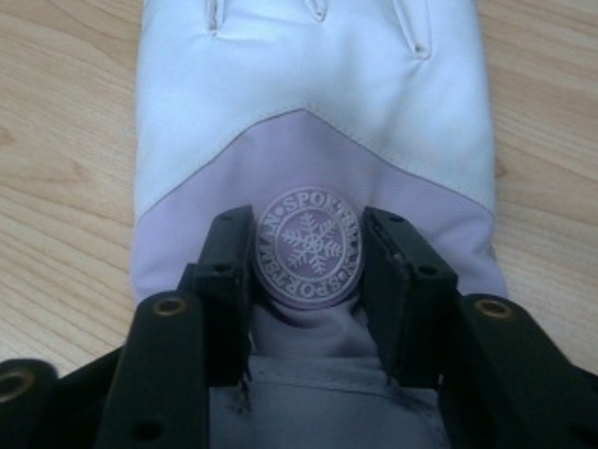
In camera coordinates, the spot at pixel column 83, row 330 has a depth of 11.8 cm.
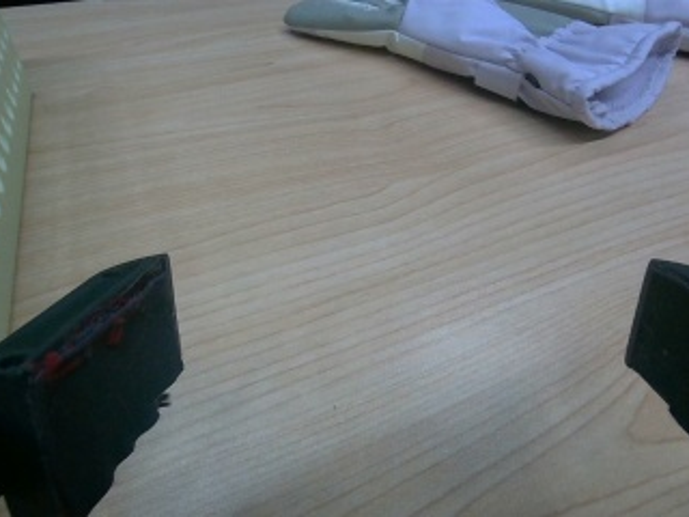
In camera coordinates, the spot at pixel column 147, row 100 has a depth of 27.0 cm.
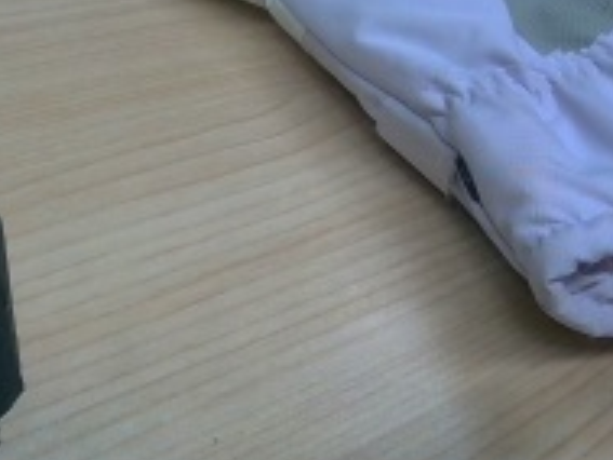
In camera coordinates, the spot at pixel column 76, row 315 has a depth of 14.9 cm.
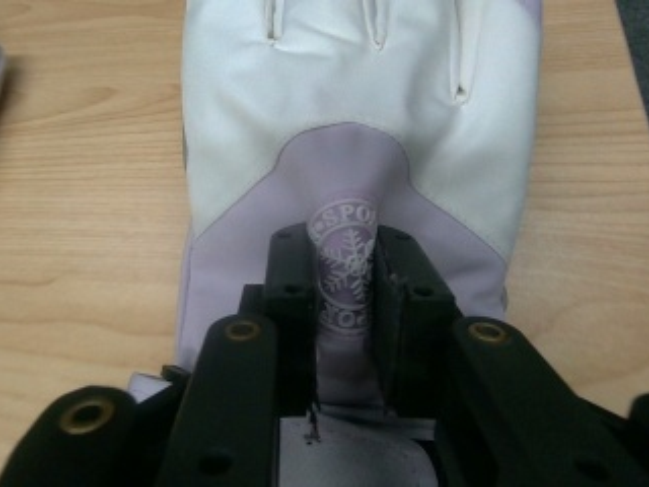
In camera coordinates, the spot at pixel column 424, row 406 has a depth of 8.0 cm.
